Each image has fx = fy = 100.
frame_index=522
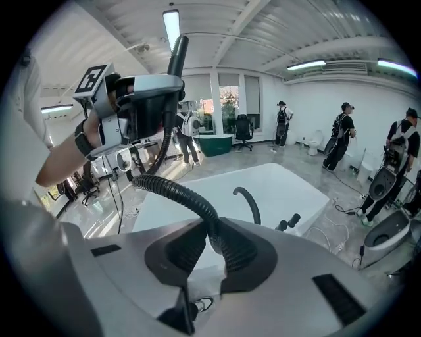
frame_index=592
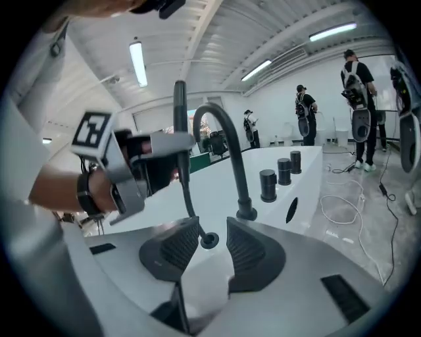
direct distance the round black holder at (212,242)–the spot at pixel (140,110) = 398 centimeters.
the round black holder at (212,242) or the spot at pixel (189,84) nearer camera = The round black holder at (212,242).
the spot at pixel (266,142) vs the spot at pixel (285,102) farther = The spot at pixel (266,142).
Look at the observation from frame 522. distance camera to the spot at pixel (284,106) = 271 centimeters.
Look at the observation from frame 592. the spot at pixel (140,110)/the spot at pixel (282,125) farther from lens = The spot at pixel (282,125).
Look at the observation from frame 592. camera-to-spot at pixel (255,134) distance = 346 centimeters.
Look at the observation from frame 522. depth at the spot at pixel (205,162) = 275 centimeters.
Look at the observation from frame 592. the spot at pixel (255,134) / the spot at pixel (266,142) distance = 80 centimeters.
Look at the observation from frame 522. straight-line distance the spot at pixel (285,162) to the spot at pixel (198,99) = 324 centimeters.
